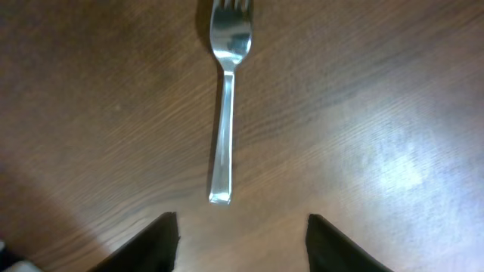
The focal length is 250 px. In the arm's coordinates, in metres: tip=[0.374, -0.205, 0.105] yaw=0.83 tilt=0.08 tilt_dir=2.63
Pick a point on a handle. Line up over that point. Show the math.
Handle: at (221, 190)
Spot straight below the gripper: (243, 132)
Offset right in the picture ≈ -0.019 m
Offset up in the picture ≈ -0.054 m
Picture right, in the arm's axes = (cos(yaw), sin(yaw)) = (cos(0.83), sin(0.83)) = (0.675, 0.738)
Picture up, in the arm's axes = (-sin(yaw), cos(yaw)) = (-0.738, 0.675)
Move = offset right · picture right + offset up · picture up = -0.019 · (0.675, 0.738) + (-0.054) · (-0.738, 0.675) = (0.027, -0.050) m
Target = tip + move = (0.374, -0.205) + (0.027, -0.050) = (0.401, -0.255) m
Length of the move = √(0.027² + (-0.050)²) = 0.057 m
Lined up before moving (within 0.02 m)? 0.057 ≥ 0.02, so no
